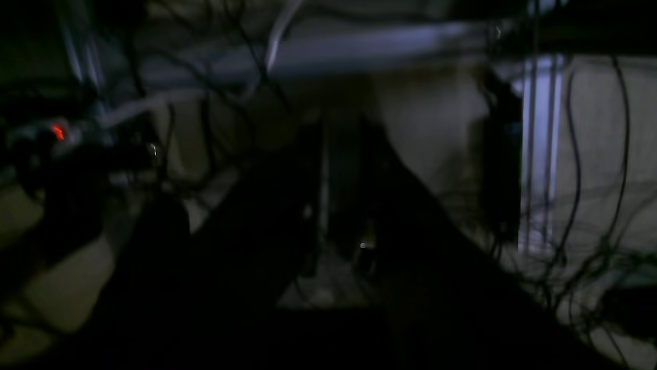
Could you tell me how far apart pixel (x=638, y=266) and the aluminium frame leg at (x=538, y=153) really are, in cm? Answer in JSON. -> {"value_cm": 34.1}
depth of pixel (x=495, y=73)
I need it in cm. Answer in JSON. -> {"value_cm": 65.8}
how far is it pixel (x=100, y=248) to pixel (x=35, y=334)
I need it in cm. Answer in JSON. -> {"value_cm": 40.9}
